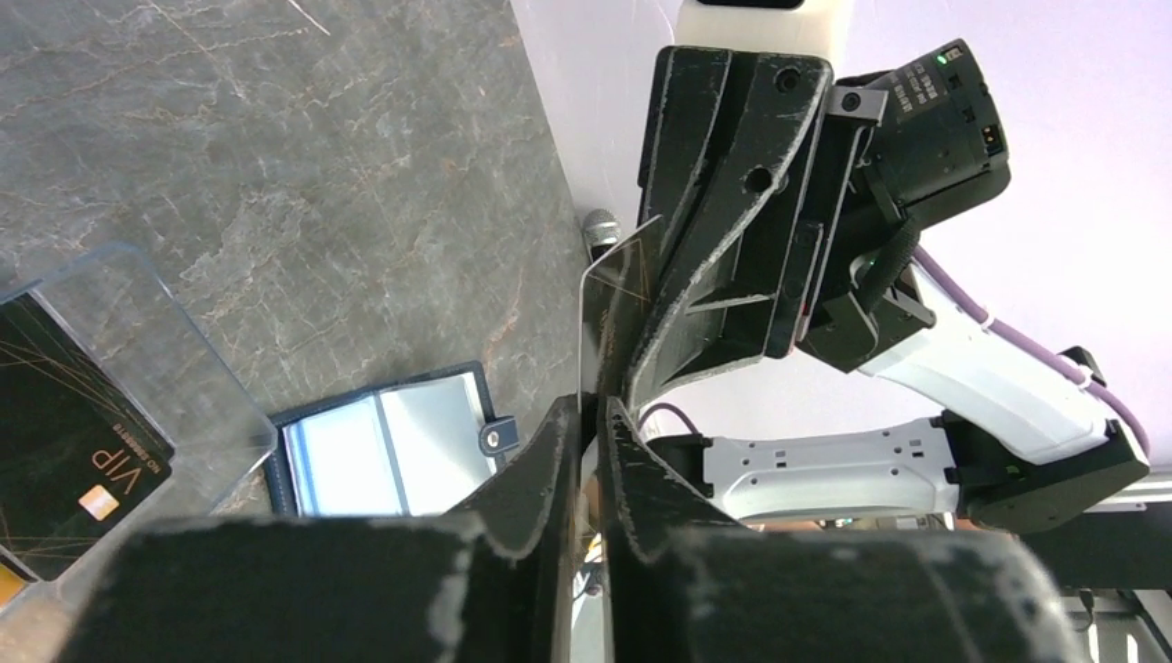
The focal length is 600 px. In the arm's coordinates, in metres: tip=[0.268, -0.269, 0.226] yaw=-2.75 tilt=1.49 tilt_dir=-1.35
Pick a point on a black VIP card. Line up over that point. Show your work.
Black VIP card: pixel (87, 455)
Where the gripper would land: (118, 494)
Error right in the picture ≈ -0.015 m
Error up in the picture ≈ 0.011 m
Picture right, in the arm's axes = (cos(yaw), sin(yaw)) = (cos(-2.75), sin(-2.75)) = (-0.924, -0.382)
Picture up, in the arm's axes = (-sin(yaw), cos(yaw)) = (0.382, -0.924)
Move = error right · picture right + error up · picture up = -0.015 · (-0.924, -0.382) + 0.011 · (0.382, -0.924) = (0.018, -0.004) m
New position = tip + move = (0.268, -0.269) + (0.018, -0.004) = (0.286, -0.273) m
Distance to move = √(0.018² + (-0.004)²) = 0.018 m
Lined up to begin with (within 0.02 m)? 0.018 < 0.02, so yes
